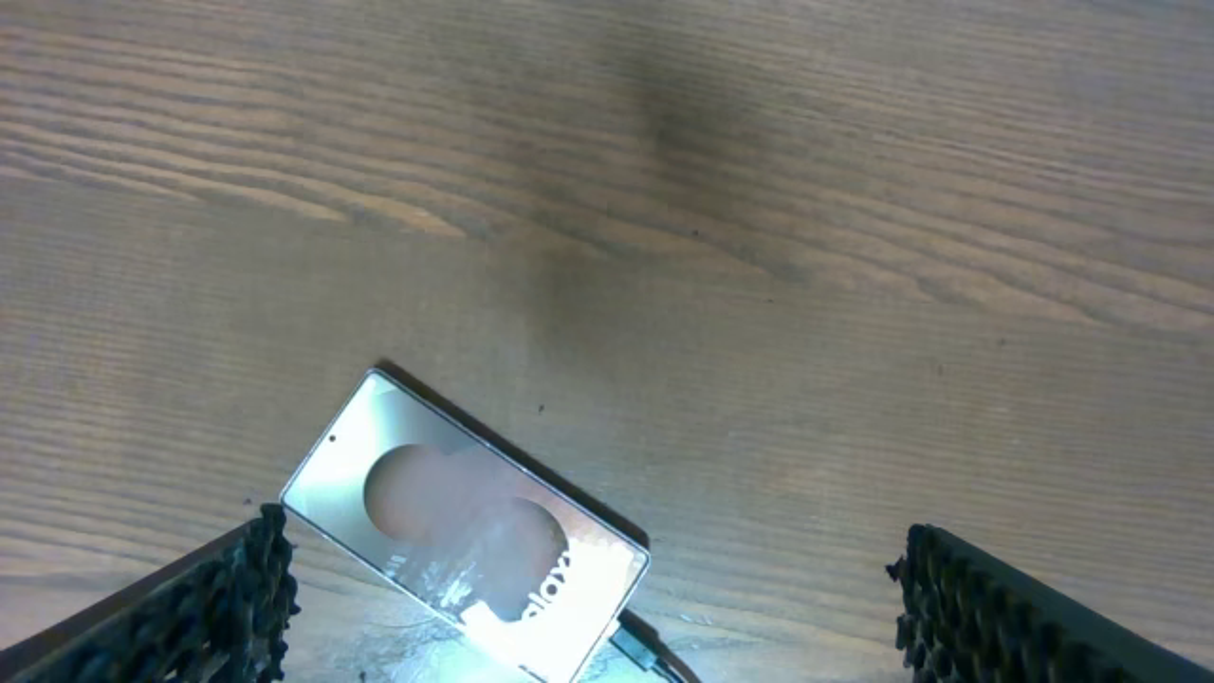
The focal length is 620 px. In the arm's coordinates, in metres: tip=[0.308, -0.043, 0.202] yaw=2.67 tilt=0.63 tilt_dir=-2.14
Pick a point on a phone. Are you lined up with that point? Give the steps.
Phone: at (410, 490)
Spot straight below the gripper: (578, 484)
Offset right in the picture ≈ -0.079 m
Offset up in the picture ≈ -0.003 m
Picture right, in the arm's axes = (cos(yaw), sin(yaw)) = (cos(2.67), sin(2.67)) = (-0.891, 0.454)
Picture up, in the arm's axes = (-sin(yaw), cos(yaw)) = (-0.454, -0.891)
Move = offset right · picture right + offset up · picture up = -0.079 · (-0.891, 0.454) + (-0.003) · (-0.454, -0.891) = (0.072, -0.033) m
Target = tip + move = (0.308, -0.043) + (0.072, -0.033) = (0.380, -0.076) m
Length of the move = √(0.072² + (-0.033)²) = 0.079 m
Lined up (within 0.02 m)? 0.079 ≥ 0.02, so no
